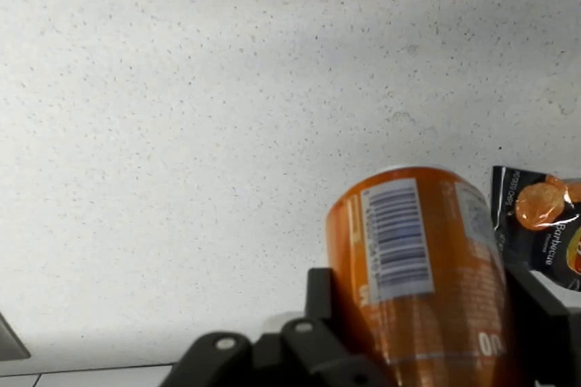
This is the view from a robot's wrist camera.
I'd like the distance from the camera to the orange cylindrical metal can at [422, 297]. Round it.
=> 5 in
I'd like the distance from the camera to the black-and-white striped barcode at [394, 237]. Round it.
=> 6 in
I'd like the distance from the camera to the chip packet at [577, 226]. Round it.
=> 19 in
